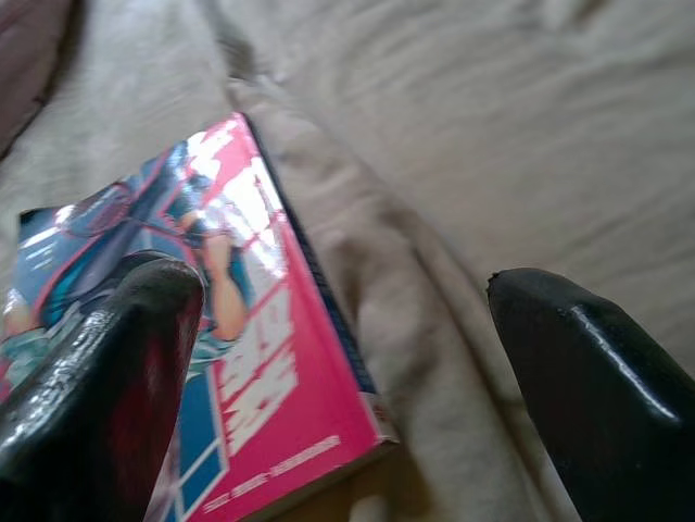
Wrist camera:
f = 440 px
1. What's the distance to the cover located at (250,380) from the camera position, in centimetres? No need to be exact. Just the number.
17
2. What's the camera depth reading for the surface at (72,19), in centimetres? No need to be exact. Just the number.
47
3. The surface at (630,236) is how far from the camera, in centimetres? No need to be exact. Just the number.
16
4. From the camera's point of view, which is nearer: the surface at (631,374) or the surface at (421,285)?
surface at (631,374)
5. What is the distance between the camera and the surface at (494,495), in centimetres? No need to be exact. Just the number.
13
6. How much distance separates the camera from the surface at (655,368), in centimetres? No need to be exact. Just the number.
6
